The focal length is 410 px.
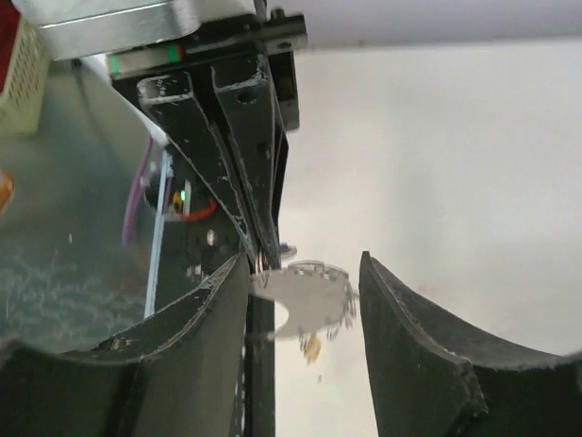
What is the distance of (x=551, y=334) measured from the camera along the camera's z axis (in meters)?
0.481

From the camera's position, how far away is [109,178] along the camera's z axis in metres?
0.606

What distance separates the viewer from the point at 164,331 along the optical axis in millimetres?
81

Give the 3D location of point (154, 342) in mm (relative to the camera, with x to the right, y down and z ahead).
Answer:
(-25, 22, 75)

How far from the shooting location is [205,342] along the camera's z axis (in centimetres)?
8.6

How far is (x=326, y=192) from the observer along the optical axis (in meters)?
0.580

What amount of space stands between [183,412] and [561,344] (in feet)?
1.787

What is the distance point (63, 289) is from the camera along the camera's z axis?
0.540 meters

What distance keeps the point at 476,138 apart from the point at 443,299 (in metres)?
0.258

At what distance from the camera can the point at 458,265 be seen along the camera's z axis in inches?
20.63

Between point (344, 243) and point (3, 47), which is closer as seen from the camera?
point (344, 243)

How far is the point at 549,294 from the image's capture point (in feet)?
1.640

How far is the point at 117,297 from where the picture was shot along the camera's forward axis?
53.1cm

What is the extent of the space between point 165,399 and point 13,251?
2.036 feet

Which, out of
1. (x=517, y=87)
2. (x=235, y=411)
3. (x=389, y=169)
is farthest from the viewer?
(x=517, y=87)

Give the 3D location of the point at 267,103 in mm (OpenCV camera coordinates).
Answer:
(-9, -46, 163)

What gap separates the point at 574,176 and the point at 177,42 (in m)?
0.609

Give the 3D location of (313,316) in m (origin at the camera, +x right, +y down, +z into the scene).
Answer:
(0.016, 0.068, 0.284)

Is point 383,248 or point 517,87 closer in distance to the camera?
point 383,248

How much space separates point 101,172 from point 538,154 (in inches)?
25.45

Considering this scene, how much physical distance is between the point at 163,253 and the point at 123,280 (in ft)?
0.202

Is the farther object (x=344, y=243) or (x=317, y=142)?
(x=317, y=142)

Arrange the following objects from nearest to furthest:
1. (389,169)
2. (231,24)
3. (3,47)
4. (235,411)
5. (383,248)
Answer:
1. (231,24)
2. (235,411)
3. (383,248)
4. (389,169)
5. (3,47)
